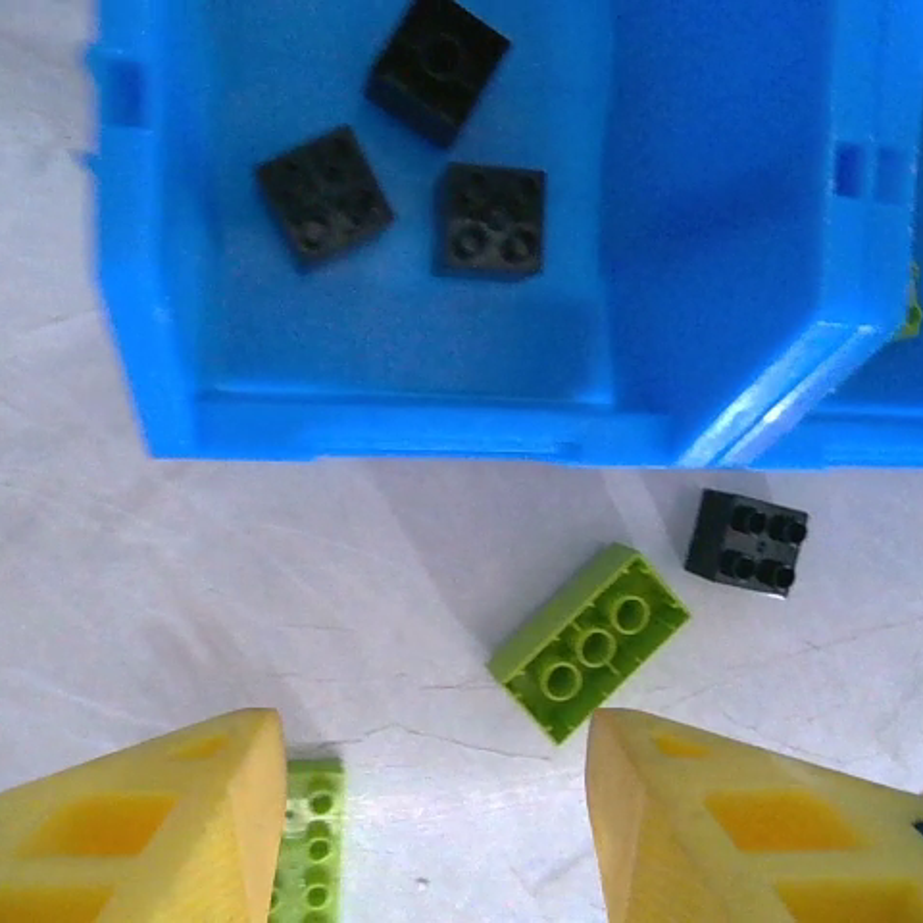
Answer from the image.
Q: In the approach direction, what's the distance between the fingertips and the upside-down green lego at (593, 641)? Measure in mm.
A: 136
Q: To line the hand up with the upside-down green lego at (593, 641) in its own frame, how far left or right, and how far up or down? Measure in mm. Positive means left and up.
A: [-55, -95]
